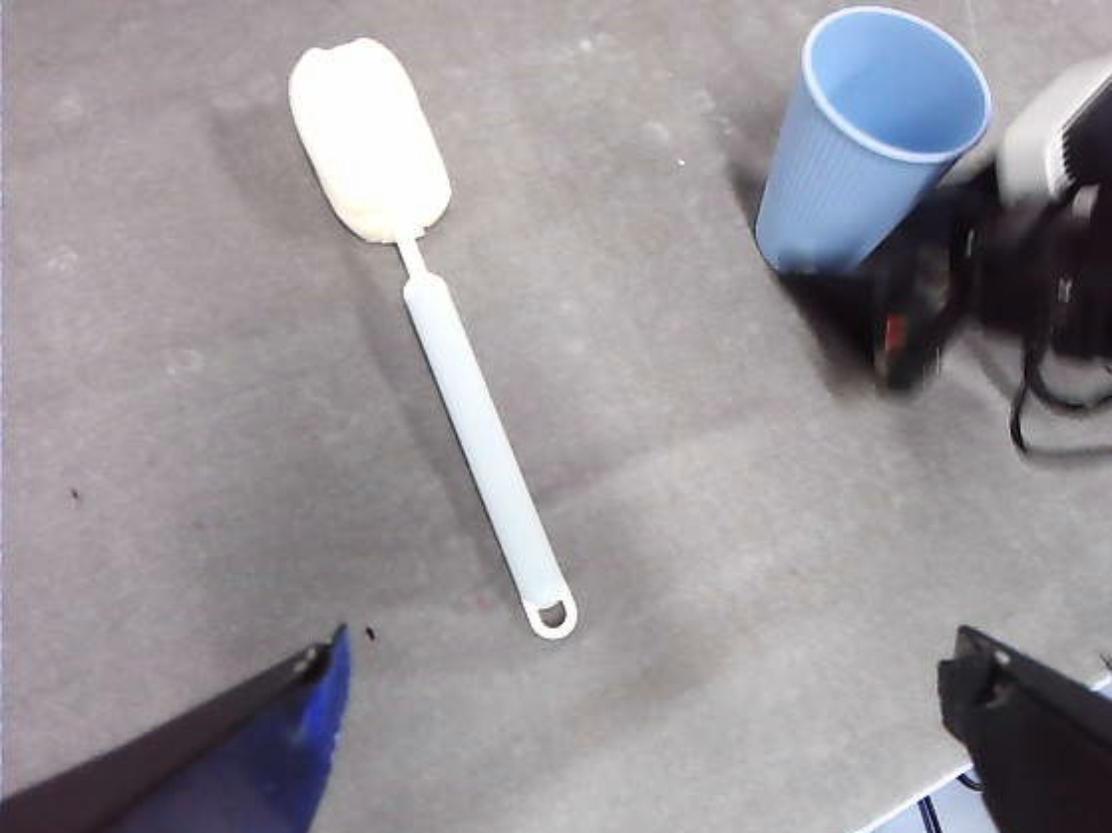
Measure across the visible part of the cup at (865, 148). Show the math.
Real span ≈ 7.2 cm
Endpoints: (782, 126), (947, 171)
Span in the image = √((947 - 782)² + (171 - 126)²) = 171 px
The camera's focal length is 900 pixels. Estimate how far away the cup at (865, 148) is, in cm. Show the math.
Distance from the camera = focal length × real span / span in the image = 900 × 7.2 / 171 = 37.9 cm
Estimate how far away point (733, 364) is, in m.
0.433
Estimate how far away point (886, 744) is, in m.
0.372
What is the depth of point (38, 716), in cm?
31.2
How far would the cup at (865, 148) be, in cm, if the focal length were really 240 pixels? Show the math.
Distance from the camera = focal length × real span / span in the image = 240 × 7.2 / 171 = 10.1 cm
